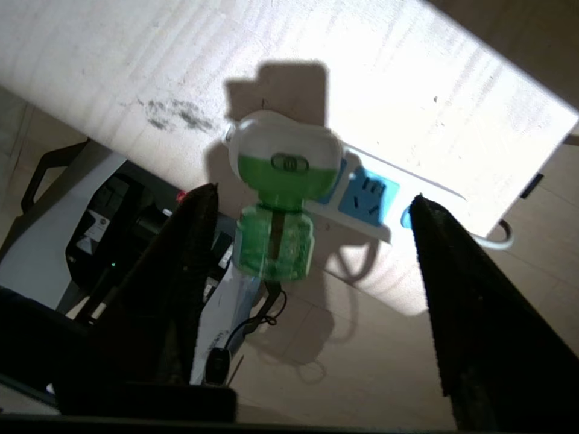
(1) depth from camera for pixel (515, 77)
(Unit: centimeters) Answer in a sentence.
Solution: The camera is separated from pixel (515, 77) by 28.0 centimeters.
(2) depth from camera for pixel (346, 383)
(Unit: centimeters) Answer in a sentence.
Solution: The camera is separated from pixel (346, 383) by 136.0 centimeters.
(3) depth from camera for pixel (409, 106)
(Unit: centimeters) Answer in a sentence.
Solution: The camera is separated from pixel (409, 106) by 28.7 centimeters.
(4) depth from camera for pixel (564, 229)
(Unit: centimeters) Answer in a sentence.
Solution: The camera is separated from pixel (564, 229) by 116.0 centimeters.
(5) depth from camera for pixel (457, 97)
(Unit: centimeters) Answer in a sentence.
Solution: The camera is separated from pixel (457, 97) by 28.3 centimeters.
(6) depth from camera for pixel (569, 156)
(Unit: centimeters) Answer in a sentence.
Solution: The camera is separated from pixel (569, 156) by 111.1 centimeters.
